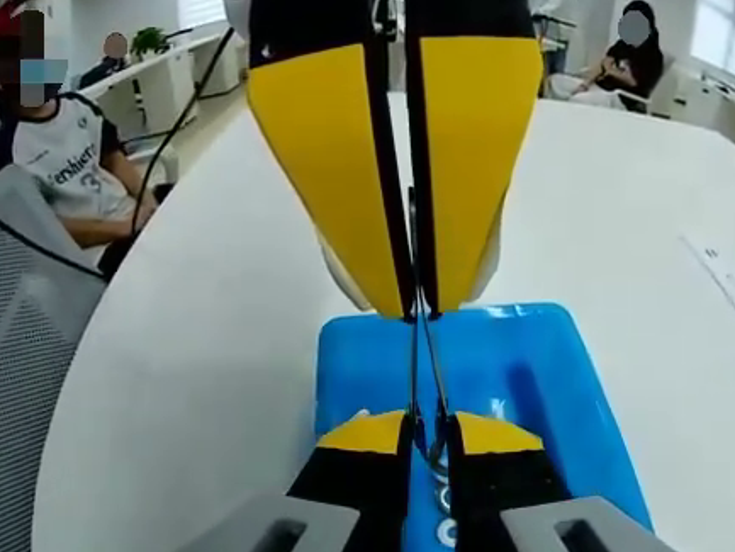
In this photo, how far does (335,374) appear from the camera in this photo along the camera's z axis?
6.31 inches

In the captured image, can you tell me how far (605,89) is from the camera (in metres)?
1.582

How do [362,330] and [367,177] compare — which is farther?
[362,330]

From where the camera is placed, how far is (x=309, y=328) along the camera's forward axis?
23.2 centimetres

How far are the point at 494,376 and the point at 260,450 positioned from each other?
0.450 ft

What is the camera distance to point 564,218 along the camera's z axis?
0.299m

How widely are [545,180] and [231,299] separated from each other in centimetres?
33.5

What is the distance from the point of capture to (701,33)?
81.82 inches

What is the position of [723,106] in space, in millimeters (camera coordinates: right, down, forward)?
(2557, -1246, 1409)

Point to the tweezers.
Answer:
[416, 349]

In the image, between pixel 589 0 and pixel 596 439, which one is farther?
pixel 589 0

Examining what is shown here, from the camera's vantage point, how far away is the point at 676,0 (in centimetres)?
190.8

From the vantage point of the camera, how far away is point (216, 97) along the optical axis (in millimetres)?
3591

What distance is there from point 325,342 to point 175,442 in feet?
0.393

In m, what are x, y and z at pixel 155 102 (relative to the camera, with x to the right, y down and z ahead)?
(-2.133, -1.566, 2.727)

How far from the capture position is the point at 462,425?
9.2 cm

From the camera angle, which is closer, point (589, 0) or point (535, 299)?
point (535, 299)

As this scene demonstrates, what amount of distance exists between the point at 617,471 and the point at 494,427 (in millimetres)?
71
